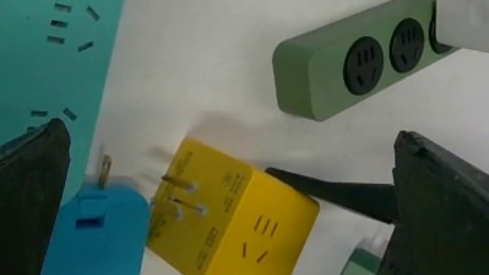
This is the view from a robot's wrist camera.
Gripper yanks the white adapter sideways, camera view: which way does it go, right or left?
left

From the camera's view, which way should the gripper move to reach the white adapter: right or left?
right

